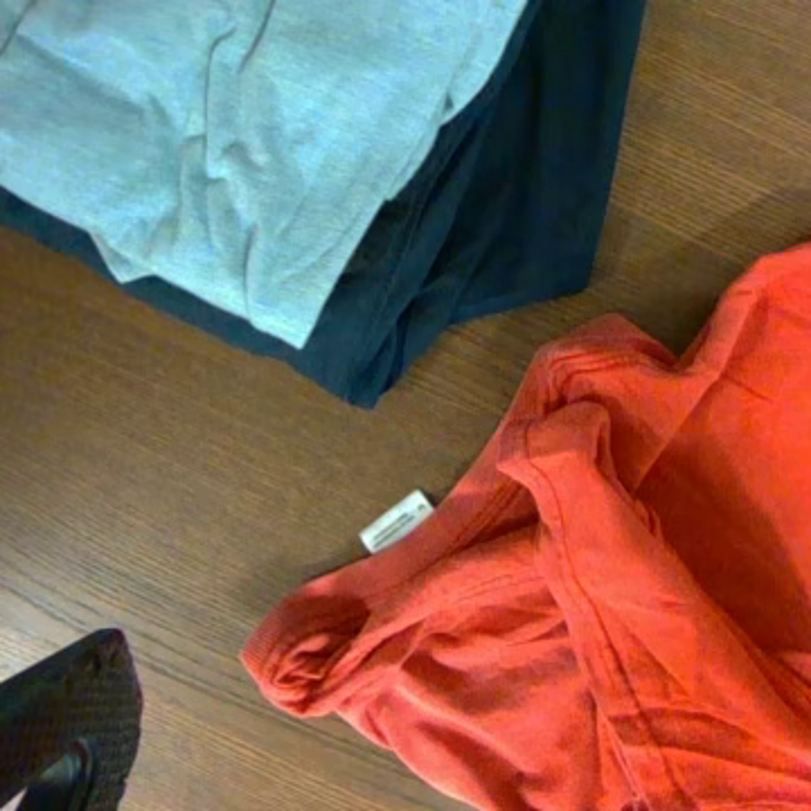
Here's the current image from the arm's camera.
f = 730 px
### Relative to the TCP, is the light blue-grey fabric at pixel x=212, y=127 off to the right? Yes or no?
no

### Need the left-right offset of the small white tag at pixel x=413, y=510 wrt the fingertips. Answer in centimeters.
3.7cm to the left, roughly.

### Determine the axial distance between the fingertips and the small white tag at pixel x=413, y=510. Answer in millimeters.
Estimated 192mm.

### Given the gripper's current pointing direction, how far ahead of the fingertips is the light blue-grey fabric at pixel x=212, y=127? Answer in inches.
Looks like 7.2in.

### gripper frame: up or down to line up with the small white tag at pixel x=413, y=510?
It's down in the gripper's frame.

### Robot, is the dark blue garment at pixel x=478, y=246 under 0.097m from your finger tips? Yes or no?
no

